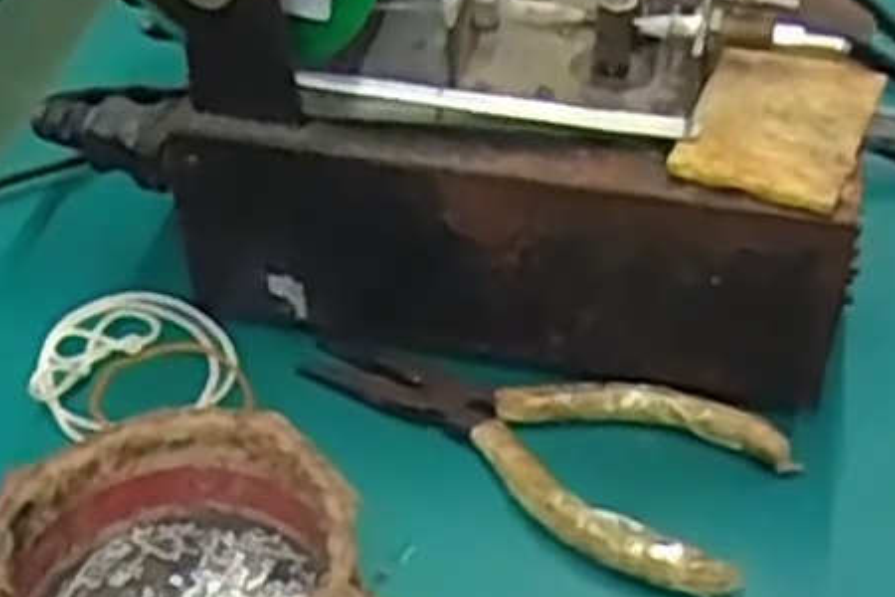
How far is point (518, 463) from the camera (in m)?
0.380
